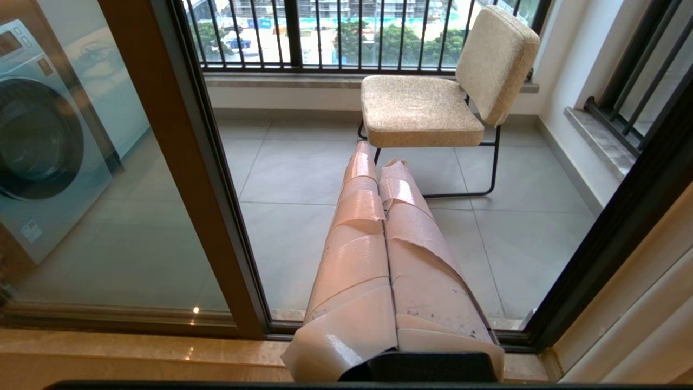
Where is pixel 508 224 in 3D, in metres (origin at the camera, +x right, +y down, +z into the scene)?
(0.769, 0.106, 1.690)

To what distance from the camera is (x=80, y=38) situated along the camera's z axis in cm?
55.1

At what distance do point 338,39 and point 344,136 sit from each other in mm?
601

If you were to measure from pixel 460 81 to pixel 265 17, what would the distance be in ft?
3.947

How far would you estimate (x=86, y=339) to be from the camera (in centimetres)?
118.8

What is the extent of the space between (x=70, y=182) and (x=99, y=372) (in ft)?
2.244

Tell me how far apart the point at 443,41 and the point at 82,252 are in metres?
2.106

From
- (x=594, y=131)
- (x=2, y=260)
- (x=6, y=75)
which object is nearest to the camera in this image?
(x=6, y=75)

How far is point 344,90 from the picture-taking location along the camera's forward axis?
7.227 ft

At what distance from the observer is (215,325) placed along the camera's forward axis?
1173 mm

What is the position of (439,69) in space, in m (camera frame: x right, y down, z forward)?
(0.586, -0.859, 2.257)

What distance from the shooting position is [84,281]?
41.26 inches

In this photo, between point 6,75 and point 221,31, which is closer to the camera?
point 6,75

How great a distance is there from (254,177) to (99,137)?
1.217 metres

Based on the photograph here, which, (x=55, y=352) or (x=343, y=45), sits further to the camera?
(x=343, y=45)

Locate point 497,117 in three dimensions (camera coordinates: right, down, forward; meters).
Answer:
(0.650, -0.370, 1.523)

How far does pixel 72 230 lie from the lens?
0.892 meters

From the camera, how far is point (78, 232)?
89.8 centimetres

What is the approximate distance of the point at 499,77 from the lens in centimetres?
148.3

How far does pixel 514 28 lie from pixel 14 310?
6.903 ft

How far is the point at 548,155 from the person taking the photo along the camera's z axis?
207.4 centimetres

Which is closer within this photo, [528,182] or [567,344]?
[567,344]

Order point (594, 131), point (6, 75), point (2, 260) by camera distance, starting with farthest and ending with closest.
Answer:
point (594, 131) > point (2, 260) > point (6, 75)
